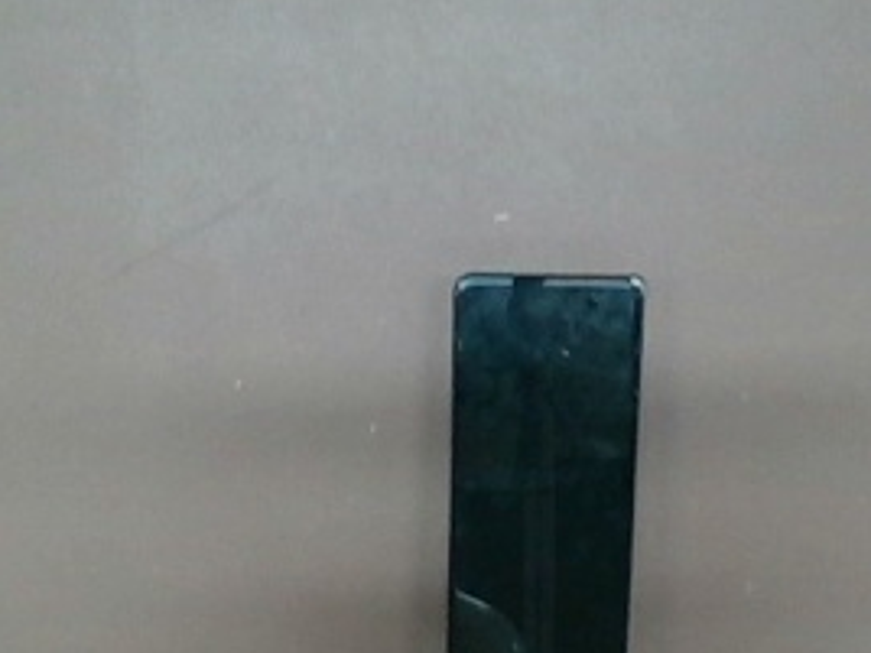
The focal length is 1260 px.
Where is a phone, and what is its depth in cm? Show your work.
Position in the image: (547, 342)
Edge pixels: (453, 470), (635, 474)
Apparent size = √((635 - 453)² + (474 - 470)²) = 182 px
Actual size ≈ 7.0 cm
Depth = focal length × actual size / apparent size = 1260 × 7.0 / 182 = 48.5 cm
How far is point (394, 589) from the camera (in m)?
0.502
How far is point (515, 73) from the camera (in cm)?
46.1
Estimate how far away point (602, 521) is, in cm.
48.5
